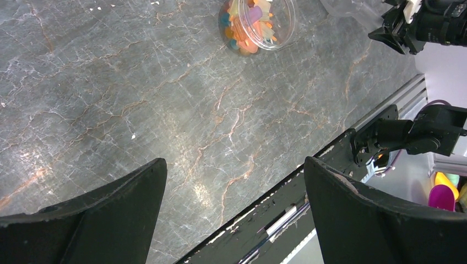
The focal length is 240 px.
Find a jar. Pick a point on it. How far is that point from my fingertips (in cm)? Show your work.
Where the fingertips would meet: pixel (234, 162), depth ≈ 14.9 cm
Jar: pixel (256, 21), depth ≈ 29.3 cm
Ahead = object depth − fingertip depth = 29.3 − 14.9 = 14.4 cm
Right of the fingertips ≈ 2.6 cm
Down from the fingertips ≈ -15.6 cm
Straight-line distance = √(ahead² + right² + down²) = √(14.4² + 2.6² + (-15.6)²) = 21.4 cm
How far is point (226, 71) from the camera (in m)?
0.32
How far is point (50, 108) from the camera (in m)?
0.22
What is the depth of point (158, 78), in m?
0.27
